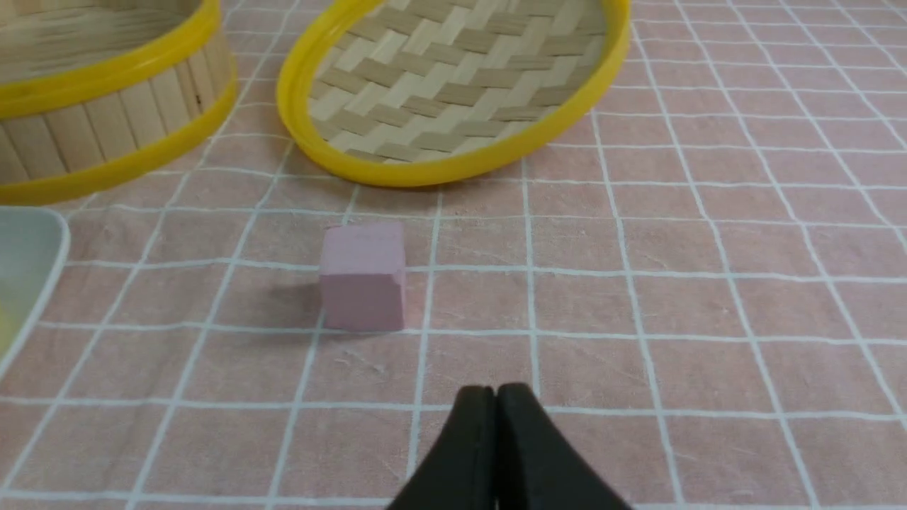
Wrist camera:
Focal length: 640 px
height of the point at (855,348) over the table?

0.0 cm

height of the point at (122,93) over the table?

4.8 cm

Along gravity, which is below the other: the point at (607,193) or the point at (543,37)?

the point at (607,193)

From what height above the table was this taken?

21.8 cm

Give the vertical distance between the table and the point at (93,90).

5.5 cm

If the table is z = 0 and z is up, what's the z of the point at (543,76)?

5.2 cm

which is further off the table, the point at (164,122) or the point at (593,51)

the point at (593,51)

